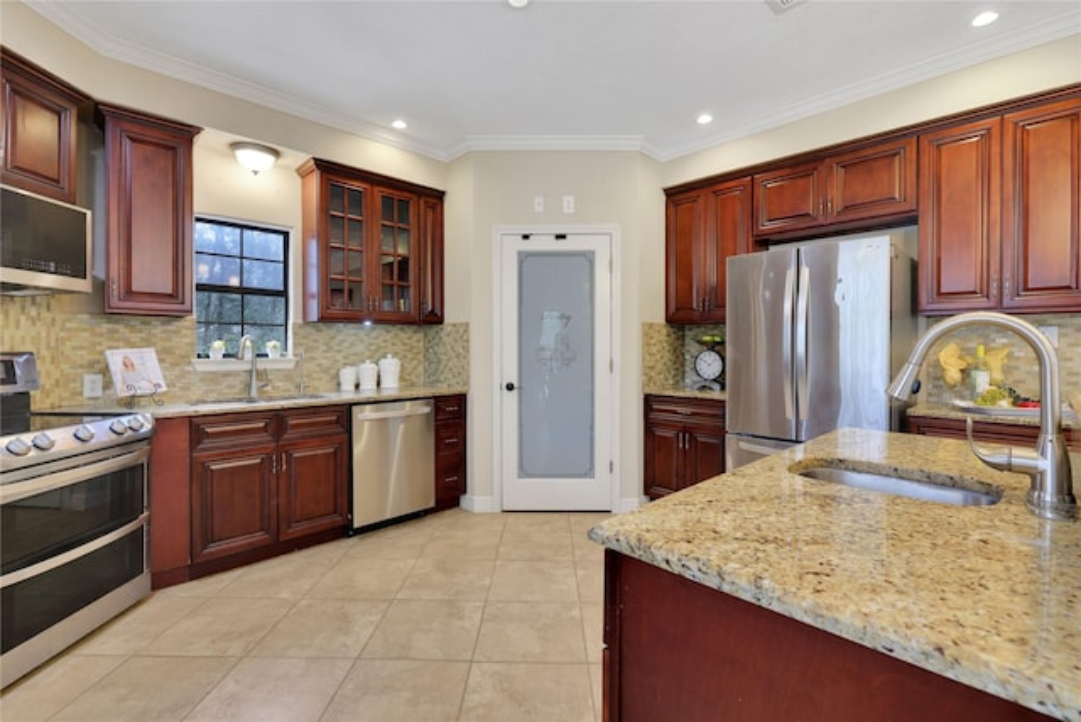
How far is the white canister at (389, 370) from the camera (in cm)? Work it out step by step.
Endpoints: (390, 354), (390, 390)
Physical size ≈ 28.1 cm
Size in the image = 390 - 354 = 36 px
Focal length ≈ 500 px
Distance from the camera = focal length * physical size / size in the image = 500 * 28.1 / 36 = 390.3 cm
